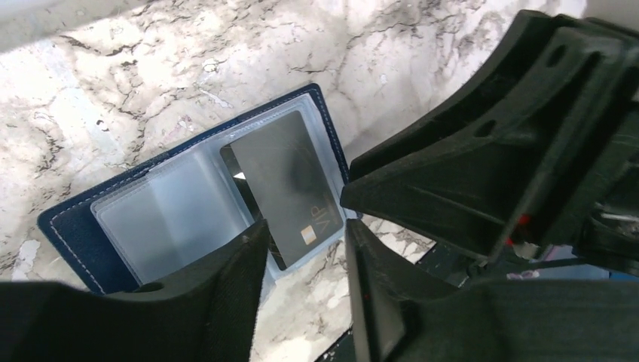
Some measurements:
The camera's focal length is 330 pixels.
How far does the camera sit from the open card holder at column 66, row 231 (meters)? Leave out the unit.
0.140
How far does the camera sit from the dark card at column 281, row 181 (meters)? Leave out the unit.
0.194
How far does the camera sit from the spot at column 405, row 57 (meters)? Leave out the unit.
0.259
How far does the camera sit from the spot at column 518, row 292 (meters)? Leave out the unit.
0.033
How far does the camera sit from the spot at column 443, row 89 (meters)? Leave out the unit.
0.291
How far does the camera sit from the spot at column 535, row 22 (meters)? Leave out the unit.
0.143
